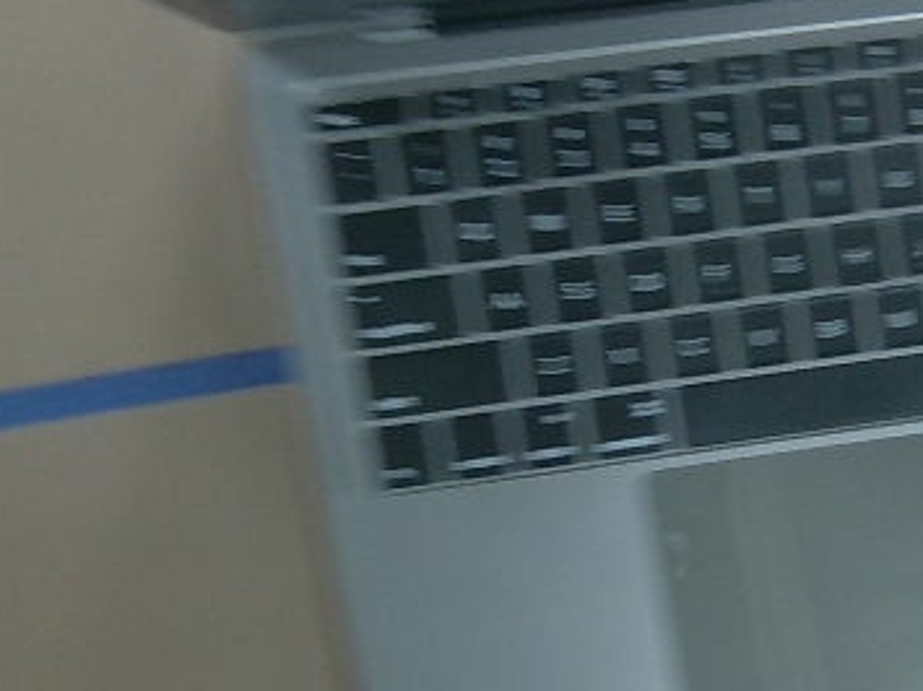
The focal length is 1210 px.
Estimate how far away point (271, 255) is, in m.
0.309
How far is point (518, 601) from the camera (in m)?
0.319
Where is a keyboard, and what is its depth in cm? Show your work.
Position in the image: (781, 235)
Edge pixels: (802, 34), (857, 427)
Span in the image = √((857 - 802)² + (427 - 34)²) = 397 px
Physical span ≈ 10.1 cm
Depth = focal length × physical span / span in the image = 1210 × 10.1 / 397 = 30.8 cm
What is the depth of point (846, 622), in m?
0.328
